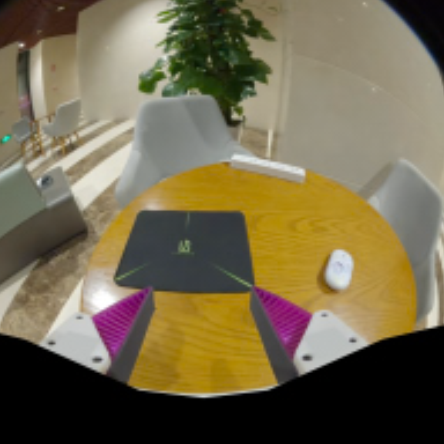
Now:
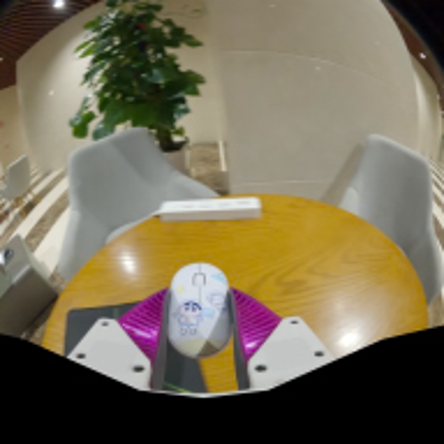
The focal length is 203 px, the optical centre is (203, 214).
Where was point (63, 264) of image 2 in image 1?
[121, 189]
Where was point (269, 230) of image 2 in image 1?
[308, 192]
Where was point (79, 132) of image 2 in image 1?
[145, 88]
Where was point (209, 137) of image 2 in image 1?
[261, 124]
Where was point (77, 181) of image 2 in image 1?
[144, 127]
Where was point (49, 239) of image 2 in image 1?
[89, 178]
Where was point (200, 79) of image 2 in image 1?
[267, 70]
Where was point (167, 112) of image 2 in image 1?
[235, 90]
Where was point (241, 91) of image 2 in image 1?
[305, 90]
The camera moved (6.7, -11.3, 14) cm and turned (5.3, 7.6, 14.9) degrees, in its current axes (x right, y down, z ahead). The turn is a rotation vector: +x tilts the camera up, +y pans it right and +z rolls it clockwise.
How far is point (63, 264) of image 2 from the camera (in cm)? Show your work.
In image 1: (121, 189)
Lens distortion: too large to triangulate
Estimated depth ≈ 58.0 cm
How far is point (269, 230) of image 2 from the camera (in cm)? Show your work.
In image 1: (308, 192)
Lens distortion: too large to triangulate
Estimated depth ≈ 42.9 cm
